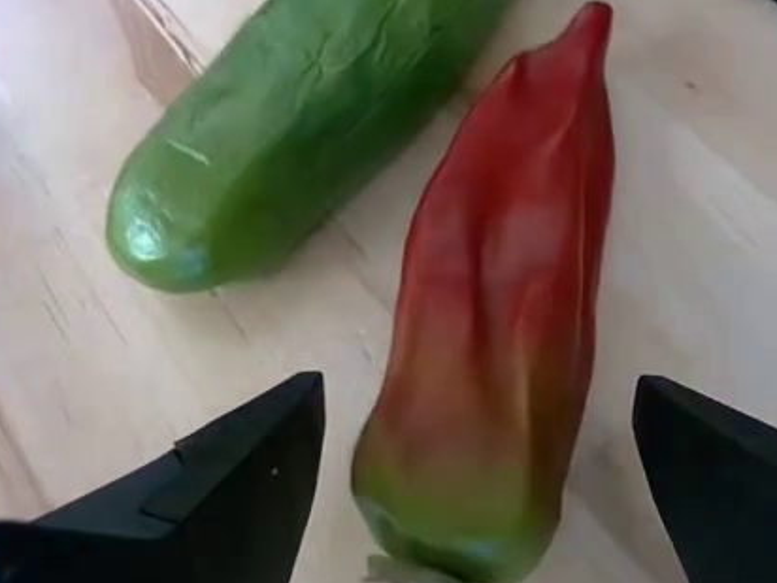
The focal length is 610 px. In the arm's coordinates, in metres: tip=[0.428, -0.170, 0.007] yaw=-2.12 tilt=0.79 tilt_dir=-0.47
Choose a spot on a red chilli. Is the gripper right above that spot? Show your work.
Red chilli: at (508, 293)
Spot straight below the gripper: (492, 404)
Error right in the picture ≈ 0.004 m
Error up in the picture ≈ 0.015 m
Picture right, in the arm's axes = (cos(yaw), sin(yaw)) = (cos(-2.12), sin(-2.12)) = (-0.522, -0.853)
Picture up, in the arm's axes = (-sin(yaw), cos(yaw)) = (0.853, -0.522)
Move = error right × picture right + error up × picture up = 0.004 × (-0.522, -0.853) + 0.015 × (0.853, -0.522) = (0.011, -0.011) m
New position = tip + move = (0.428, -0.170) + (0.011, -0.011) = (0.439, -0.181) m
Length of the move = √(0.011² + (-0.011)²) = 0.016 m
Lined up (within 0.02 m)? 0.016 < 0.02, so yes
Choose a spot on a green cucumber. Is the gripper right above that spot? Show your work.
Green cucumber: at (310, 112)
Spot straight below the gripper: (492, 404)
Error right in the picture ≈ -0.034 m
Error up in the picture ≈ 0.058 m
Picture right, in the arm's axes = (cos(yaw), sin(yaw)) = (cos(-2.12), sin(-2.12)) = (-0.522, -0.853)
Picture up, in the arm's axes = (-sin(yaw), cos(yaw)) = (0.853, -0.522)
Move = error right × picture right + error up × picture up = -0.034 × (-0.522, -0.853) + 0.058 × (0.853, -0.522) = (0.067, -0.001) m
New position = tip + move = (0.428, -0.170) + (0.067, -0.001) = (0.495, -0.171) m
Length of the move = √(0.067² + (-0.001)²) = 0.067 m
Lined up (within 0.02 m)? 0.067 ≥ 0.02, so no
